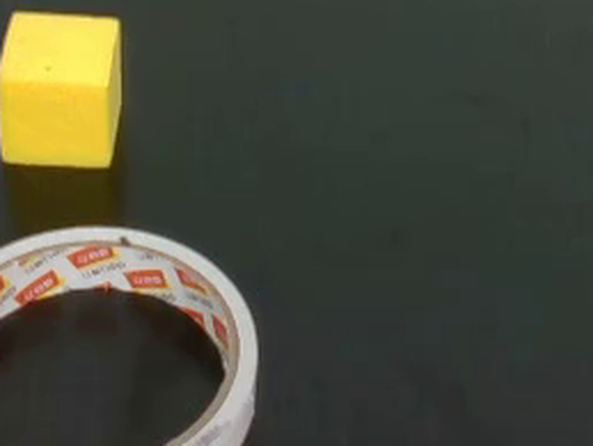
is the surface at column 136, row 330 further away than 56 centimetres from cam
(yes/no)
no
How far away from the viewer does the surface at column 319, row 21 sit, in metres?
0.53 metres
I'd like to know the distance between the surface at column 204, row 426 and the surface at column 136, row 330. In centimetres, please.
6 centimetres
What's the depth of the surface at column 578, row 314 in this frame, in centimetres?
43 centimetres
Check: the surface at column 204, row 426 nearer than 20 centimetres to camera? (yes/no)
no
